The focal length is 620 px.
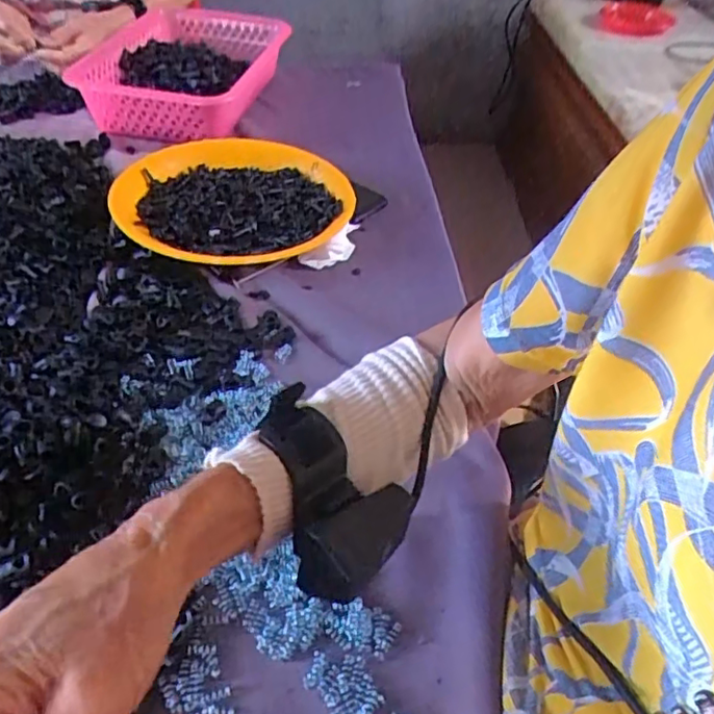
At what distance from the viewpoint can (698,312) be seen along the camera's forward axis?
0.256 meters

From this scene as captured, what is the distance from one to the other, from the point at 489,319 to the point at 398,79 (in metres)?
0.820

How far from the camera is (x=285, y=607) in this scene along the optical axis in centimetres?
37.9

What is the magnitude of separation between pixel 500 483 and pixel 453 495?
3.5 centimetres

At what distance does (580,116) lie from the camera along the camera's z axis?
147.8 centimetres

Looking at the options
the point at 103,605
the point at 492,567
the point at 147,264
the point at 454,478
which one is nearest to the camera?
the point at 103,605

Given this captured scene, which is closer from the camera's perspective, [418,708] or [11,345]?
[418,708]

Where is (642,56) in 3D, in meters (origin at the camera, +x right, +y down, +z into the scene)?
(0.518, -0.545, 1.133)

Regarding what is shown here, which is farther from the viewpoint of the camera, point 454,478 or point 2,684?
point 454,478

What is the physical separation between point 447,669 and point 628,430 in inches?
6.86

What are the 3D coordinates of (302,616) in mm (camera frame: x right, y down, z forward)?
(-33, 156, 375)

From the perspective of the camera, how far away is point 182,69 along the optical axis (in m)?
0.891

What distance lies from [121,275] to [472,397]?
0.362 meters

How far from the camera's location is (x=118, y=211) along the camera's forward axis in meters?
0.620

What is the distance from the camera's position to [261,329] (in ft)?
1.819

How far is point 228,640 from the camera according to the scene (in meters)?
0.368

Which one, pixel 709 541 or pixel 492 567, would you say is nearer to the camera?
pixel 709 541

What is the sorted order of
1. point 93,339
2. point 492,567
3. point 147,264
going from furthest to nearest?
point 147,264
point 93,339
point 492,567

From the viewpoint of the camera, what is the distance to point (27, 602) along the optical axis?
208 millimetres

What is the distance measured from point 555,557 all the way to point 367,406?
6.15 inches

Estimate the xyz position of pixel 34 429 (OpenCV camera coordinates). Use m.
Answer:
(-0.211, 0.047, 0.409)

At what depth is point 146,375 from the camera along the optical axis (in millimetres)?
497

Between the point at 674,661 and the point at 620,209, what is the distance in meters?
0.197
